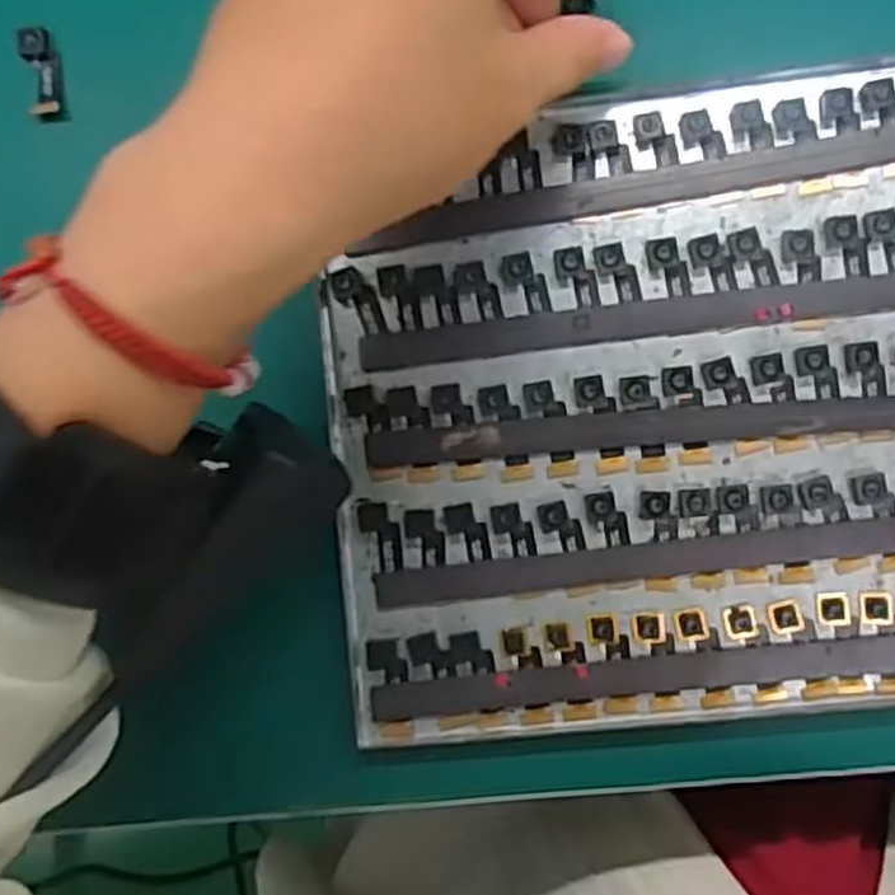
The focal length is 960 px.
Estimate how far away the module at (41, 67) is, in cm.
29.7
